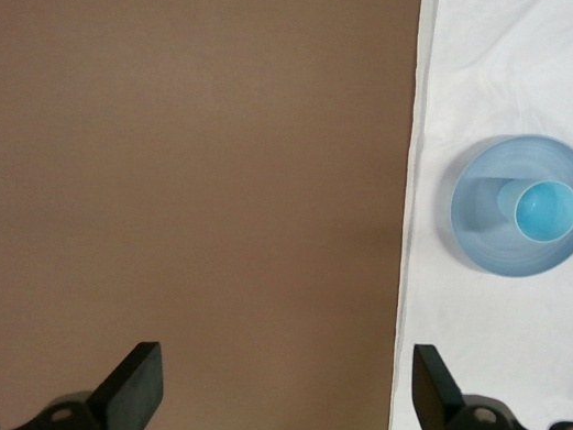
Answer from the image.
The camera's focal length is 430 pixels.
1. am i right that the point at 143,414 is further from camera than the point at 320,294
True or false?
False
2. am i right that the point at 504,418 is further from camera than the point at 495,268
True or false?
False
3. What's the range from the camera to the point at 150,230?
639 mm
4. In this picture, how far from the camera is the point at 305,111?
578 mm
